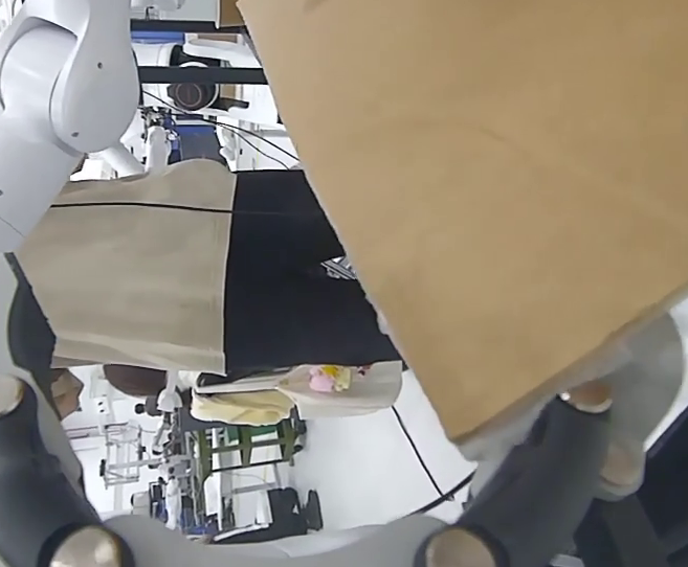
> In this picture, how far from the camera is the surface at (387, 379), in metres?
1.45
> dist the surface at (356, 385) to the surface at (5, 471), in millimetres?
1365
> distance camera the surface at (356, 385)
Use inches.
55
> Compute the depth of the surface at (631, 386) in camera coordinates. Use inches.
3
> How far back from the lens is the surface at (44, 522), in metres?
0.06
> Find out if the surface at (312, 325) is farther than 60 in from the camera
No.
